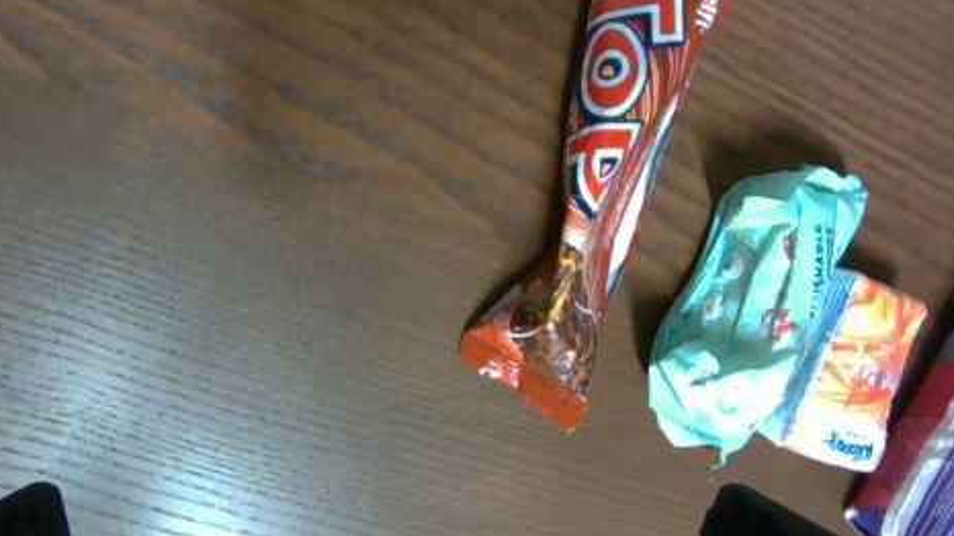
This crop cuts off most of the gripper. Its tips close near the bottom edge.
depth of the purple package at [940, 510]
Tell me briefly.
Approximately 10.6 in.
Looking at the image, how far left or right of the fingertips is the purple package at [940, 510]? Answer in a sentence.
It comes to 9.0 in right.
Relative to the TCP, is the teal packet at [735, 332] off to the right?
Yes.
How much further along its pointing direction must the tool tip go to reach the level of the teal packet at [735, 332]? Tell me briefly.
5.6 in in the pointing direction.
